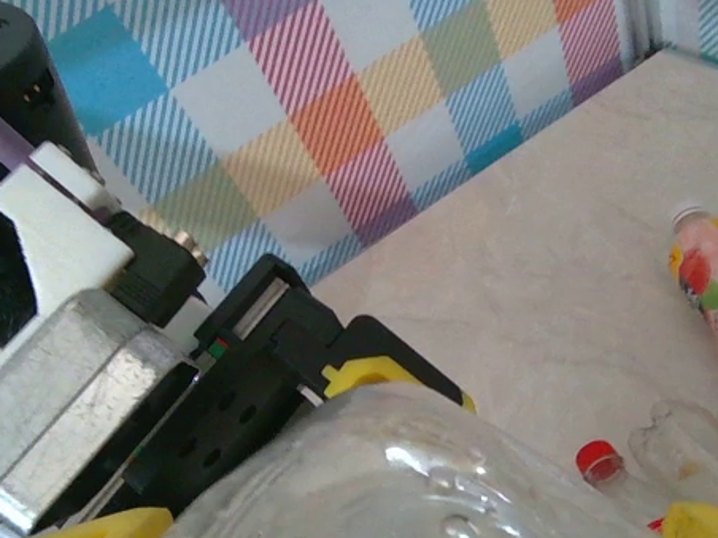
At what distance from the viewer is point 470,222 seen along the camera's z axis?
27.50 inches

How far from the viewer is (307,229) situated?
77.3 centimetres

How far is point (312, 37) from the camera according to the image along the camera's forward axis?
2.163 feet

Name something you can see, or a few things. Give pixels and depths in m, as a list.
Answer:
- red cap (598, 462): 0.421 m

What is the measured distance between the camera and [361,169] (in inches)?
29.99

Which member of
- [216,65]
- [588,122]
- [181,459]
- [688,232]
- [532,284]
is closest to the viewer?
[181,459]

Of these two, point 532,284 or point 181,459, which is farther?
point 532,284

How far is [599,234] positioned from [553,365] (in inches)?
6.31

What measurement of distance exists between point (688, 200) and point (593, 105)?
8.54 inches

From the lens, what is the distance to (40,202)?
12.6 centimetres

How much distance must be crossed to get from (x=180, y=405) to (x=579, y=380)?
0.410m

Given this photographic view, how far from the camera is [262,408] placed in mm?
178

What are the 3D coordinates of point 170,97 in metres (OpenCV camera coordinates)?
(-0.183, -0.167, 0.635)

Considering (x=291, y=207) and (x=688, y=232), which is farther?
(x=291, y=207)

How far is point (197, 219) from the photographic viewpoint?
0.710 meters

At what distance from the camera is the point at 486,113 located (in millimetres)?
795

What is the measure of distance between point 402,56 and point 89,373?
65.7 centimetres

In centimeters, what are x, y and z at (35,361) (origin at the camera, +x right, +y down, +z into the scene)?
(-5.7, 1.6, 11.4)
